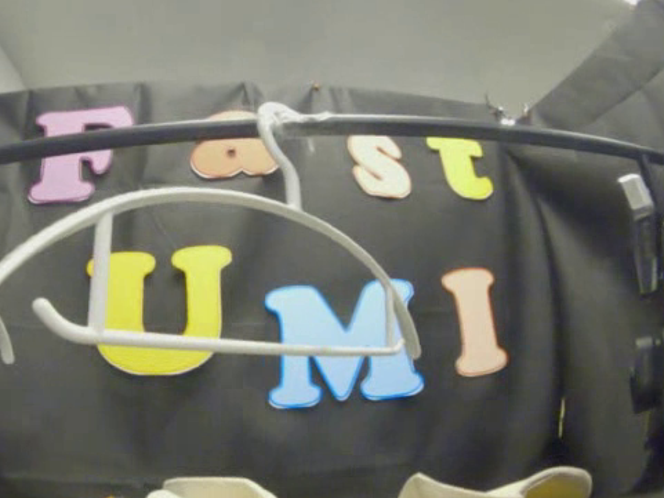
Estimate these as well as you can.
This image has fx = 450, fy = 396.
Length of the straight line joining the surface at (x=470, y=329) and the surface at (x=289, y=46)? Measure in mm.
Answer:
2302 mm
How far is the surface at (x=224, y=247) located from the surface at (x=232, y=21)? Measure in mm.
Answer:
2063 mm
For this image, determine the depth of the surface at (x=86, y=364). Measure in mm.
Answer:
765 mm
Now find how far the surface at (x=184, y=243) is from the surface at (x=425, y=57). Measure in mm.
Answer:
2319 mm
